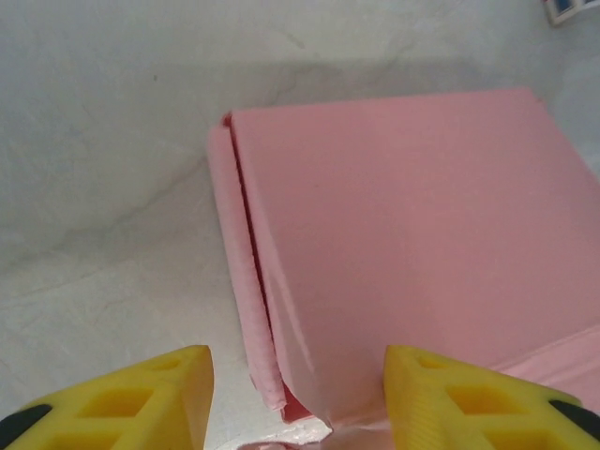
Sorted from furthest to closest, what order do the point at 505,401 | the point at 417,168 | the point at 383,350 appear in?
the point at 417,168 → the point at 383,350 → the point at 505,401

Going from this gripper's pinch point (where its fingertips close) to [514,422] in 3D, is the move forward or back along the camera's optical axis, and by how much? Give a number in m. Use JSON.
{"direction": "back", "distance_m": 0.035}

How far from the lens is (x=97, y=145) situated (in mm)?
150

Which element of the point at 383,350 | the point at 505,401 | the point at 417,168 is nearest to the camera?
the point at 505,401

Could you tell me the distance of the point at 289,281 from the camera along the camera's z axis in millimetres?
108

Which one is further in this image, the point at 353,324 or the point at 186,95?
the point at 186,95

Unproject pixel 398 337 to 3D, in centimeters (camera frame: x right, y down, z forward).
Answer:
(3.1, 3.3, 10.9)

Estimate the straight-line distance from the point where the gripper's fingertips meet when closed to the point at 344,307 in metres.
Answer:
0.02

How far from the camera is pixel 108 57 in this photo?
0.15 m

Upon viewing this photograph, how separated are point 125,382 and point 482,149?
0.482 feet

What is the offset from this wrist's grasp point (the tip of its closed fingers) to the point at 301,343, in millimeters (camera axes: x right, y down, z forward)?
(1, -3, 10)

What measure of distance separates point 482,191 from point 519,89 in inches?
2.66

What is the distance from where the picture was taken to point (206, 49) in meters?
0.17

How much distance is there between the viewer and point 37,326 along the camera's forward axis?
0.14m

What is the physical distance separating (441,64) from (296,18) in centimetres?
8.7

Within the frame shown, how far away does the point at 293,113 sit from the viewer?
131 mm

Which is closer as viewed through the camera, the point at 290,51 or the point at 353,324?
the point at 353,324

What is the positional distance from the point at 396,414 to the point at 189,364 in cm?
4.9

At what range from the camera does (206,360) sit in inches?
3.45

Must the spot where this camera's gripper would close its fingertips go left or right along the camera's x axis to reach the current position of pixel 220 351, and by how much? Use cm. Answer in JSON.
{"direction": "left", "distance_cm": 3.4}

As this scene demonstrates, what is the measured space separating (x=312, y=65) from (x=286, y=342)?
0.14m

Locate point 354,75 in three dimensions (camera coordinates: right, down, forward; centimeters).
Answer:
(3.1, -7.8, 18.9)

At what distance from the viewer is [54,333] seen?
14.3 cm

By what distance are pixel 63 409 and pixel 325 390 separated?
0.201 ft

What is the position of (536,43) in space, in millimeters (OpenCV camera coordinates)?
(155, -117, 233)

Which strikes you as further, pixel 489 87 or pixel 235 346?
pixel 489 87

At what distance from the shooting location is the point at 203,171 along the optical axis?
163 mm
